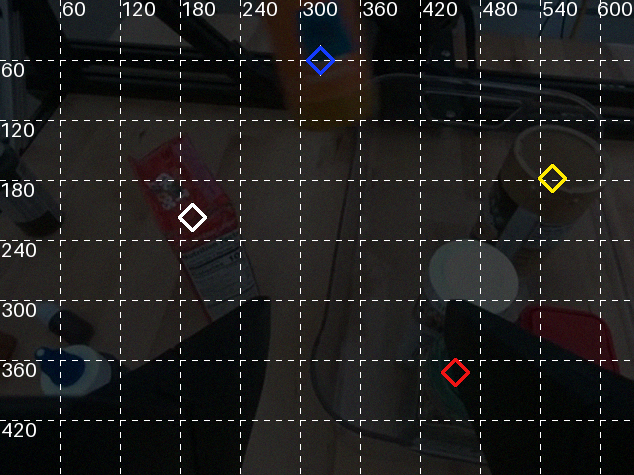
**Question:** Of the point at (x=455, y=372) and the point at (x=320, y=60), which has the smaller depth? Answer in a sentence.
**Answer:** Between the point at (x=455, y=372) and the point at (x=320, y=60), the one that comes first in depth is the point at (x=455, y=372).

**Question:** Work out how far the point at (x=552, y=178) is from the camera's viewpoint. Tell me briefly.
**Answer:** The camera is separated from the point at (x=552, y=178) by 10.1in.

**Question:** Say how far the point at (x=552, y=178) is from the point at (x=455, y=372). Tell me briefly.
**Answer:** Straight-line distance, the point at (x=552, y=178) to the point at (x=455, y=372): 8.0in.

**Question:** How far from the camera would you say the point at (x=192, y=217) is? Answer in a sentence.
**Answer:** The distance between the lens and the point at (x=192, y=217) is 9.0in.

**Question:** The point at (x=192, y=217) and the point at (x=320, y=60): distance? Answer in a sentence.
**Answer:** distance from the point at (x=192, y=217) to the point at (x=320, y=60) is roughly 4.0in

